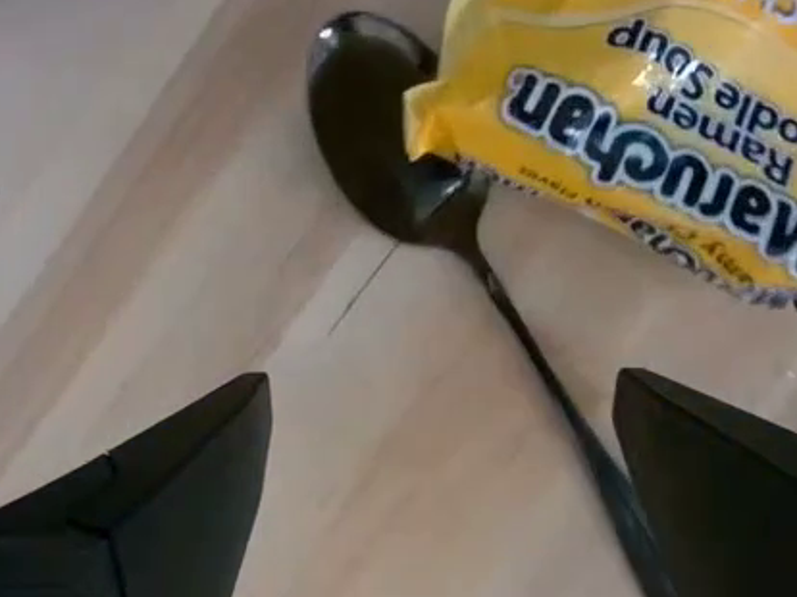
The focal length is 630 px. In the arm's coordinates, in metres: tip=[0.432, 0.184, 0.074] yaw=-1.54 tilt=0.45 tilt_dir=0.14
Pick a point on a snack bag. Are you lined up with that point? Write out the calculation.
Snack bag: pixel (753, 101)
Going straight down, the gripper lands at: (447, 381)
Gap right in the image ~ 0.070 m
Gap up in the image ~ 0.067 m
Image right, in the arm's axes = (cos(yaw), sin(yaw)) = (cos(-1.54), sin(-1.54)) = (0.031, -1.000)
Image up, in the arm's axes = (-sin(yaw), cos(yaw)) = (1.000, 0.031)
Move = gap right * image right + gap up * image up = 0.070 * (0.031, -1.000) + 0.067 * (1.000, 0.031) = (0.069, -0.068) m
Target = tip + move = (0.432, 0.184) + (0.069, -0.068) = (0.501, 0.116) m
Distance to move = sqrt(0.069**2 + (-0.068)**2) = 0.097 m
Lined up (within 0.02 m)? 0.097 >= 0.02, so no
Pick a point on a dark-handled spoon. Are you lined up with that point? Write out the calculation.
Dark-handled spoon: pixel (420, 197)
Going straight down, the gripper lands at: (447, 381)
Gap right in the image ~ -0.008 m
Gap up in the image ~ 0.052 m
Image right, in the arm's axes = (cos(yaw), sin(yaw)) = (cos(-1.54), sin(-1.54)) = (0.031, -1.000)
Image up, in the arm's axes = (-sin(yaw), cos(yaw)) = (1.000, 0.031)
Move = gap right * image right + gap up * image up = -0.008 * (0.031, -1.000) + 0.052 * (1.000, 0.031) = (0.052, 0.010) m
Target = tip + move = (0.432, 0.184) + (0.052, 0.010) = (0.484, 0.194) m
Distance to move = sqrt(0.052**2 + 0.010**2) = 0.053 m
Lined up (within 0.02 m)? 0.053 >= 0.02, so no
